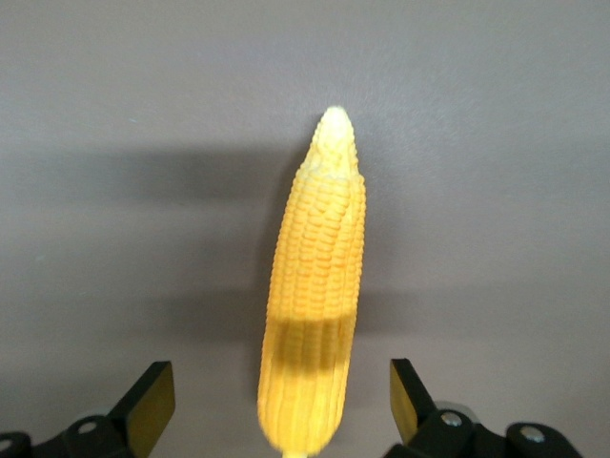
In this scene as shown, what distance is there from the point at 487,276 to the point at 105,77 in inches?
9.50

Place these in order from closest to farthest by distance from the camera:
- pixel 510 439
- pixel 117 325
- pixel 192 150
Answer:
1. pixel 510 439
2. pixel 192 150
3. pixel 117 325

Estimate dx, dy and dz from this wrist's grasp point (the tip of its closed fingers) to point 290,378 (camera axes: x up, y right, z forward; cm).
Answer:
(-1.6, 0.2, 2.5)

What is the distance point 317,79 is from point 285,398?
0.551 feet

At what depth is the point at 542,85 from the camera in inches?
7.70

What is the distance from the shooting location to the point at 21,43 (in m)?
0.19

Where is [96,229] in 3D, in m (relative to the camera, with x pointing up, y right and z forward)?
(0.001, -0.122, 0.211)

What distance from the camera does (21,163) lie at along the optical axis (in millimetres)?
203

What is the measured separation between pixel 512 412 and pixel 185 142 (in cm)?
26.4

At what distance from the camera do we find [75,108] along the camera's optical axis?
0.645 feet

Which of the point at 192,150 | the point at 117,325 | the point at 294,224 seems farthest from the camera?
the point at 117,325

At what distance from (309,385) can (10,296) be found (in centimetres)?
18.6

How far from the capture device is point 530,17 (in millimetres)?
188

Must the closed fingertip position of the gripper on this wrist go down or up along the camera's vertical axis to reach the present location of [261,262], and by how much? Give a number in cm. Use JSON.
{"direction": "up", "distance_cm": 4.1}

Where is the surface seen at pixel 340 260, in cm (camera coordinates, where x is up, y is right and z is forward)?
(-1.5, 1.6, 18.1)

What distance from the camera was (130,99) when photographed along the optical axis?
0.20 meters

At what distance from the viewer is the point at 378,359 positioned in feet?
0.76

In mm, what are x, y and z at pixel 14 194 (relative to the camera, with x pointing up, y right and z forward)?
(21, -165, 206)

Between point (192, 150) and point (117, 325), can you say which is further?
point (117, 325)

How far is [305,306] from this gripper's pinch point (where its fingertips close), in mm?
30

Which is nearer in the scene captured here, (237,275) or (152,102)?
(152,102)

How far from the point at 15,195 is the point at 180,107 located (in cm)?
10.8

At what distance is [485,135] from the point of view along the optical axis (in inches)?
7.93

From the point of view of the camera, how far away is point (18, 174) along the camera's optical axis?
0.20 m

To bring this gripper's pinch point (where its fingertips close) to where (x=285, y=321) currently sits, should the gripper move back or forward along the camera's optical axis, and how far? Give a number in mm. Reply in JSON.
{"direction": "forward", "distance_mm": 22}

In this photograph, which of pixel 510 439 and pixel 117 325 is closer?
pixel 510 439

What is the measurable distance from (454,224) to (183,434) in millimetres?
218
